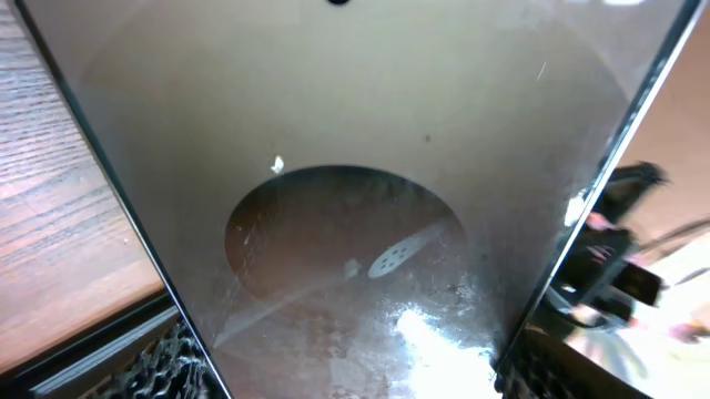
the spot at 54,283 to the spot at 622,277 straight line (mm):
439
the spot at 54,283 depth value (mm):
193
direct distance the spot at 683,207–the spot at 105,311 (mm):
1000
